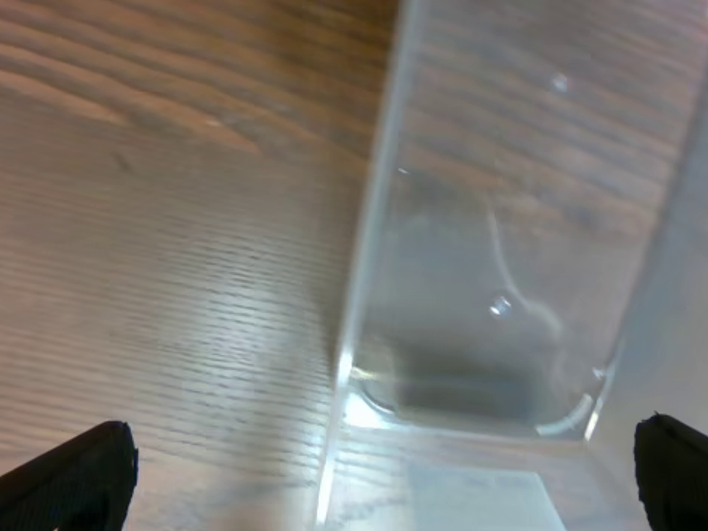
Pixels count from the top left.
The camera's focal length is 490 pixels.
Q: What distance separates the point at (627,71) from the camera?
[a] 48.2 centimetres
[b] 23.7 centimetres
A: b
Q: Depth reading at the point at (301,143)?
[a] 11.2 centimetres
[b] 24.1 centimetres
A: b
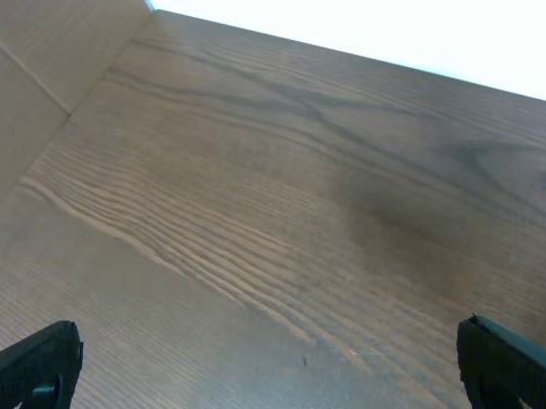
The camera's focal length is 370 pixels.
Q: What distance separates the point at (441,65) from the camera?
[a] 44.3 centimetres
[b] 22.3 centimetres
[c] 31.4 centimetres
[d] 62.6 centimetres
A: a
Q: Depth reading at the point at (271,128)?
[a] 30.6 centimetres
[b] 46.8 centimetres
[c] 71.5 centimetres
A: b
